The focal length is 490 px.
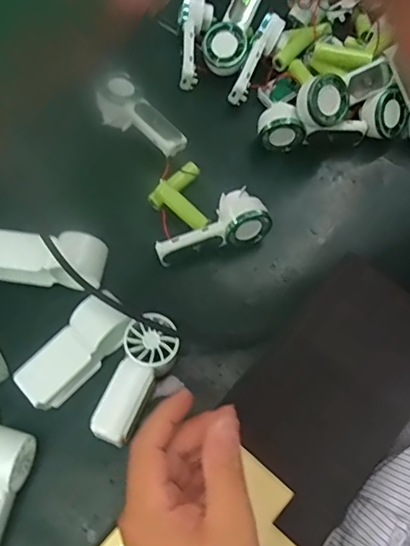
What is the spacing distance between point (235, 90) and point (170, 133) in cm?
7.8

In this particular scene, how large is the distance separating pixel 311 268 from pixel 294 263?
0.048 ft

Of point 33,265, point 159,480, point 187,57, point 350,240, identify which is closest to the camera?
point 159,480

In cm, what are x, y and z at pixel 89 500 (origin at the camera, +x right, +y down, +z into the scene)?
(-8.1, 16.0, 33.2)

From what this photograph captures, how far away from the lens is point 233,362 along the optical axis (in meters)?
0.377

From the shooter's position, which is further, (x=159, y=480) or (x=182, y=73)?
(x=182, y=73)

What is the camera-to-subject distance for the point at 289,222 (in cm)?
42.8

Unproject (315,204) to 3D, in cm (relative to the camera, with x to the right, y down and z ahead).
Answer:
(9.5, -5.8, 43.3)

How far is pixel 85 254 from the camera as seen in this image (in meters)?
0.371

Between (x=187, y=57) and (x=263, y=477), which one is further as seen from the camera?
(x=187, y=57)

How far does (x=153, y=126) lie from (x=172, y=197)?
0.063m

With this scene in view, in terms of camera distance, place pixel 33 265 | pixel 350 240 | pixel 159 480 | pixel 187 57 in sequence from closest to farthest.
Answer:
pixel 159 480, pixel 33 265, pixel 350 240, pixel 187 57

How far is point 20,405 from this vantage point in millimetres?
357

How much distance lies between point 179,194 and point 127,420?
18.6cm

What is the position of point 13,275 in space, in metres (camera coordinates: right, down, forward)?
(-0.151, 0.002, 0.386)

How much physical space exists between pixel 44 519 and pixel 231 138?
35.2 centimetres

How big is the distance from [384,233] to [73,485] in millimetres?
317

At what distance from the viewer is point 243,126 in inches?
18.44

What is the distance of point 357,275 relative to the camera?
40.0cm

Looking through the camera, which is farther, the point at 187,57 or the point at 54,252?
the point at 187,57

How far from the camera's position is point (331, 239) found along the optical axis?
1.364 ft

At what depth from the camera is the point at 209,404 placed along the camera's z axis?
361 mm

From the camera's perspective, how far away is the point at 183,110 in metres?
0.466
